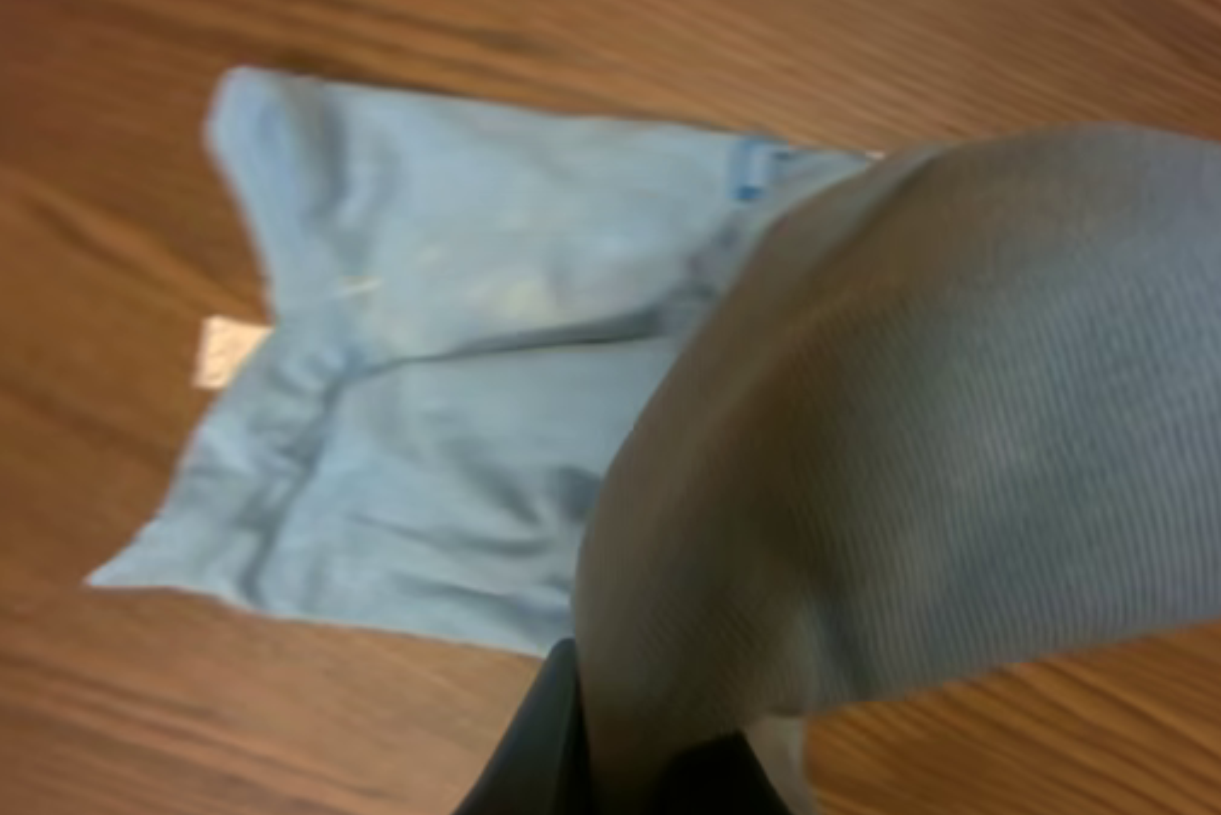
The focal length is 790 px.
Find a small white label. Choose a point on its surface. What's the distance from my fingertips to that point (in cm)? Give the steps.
Where the fingertips would meet: at (625, 686), depth ≈ 9.5 cm
Small white label: at (233, 337), depth ≈ 29.2 cm
Forward = object depth − fingertip depth = 29.2 − 9.5 = 19.7 cm
Right of the fingertips ≈ -14.7 cm
Down from the fingertips ≈ -5.7 cm
Straight-line distance = √(forward² + right² + down²) = √(19.7² + (-14.7)² + (-5.7)²) = 25.2 cm
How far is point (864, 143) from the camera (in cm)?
26.6
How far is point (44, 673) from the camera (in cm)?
31.6
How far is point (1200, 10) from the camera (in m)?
0.253
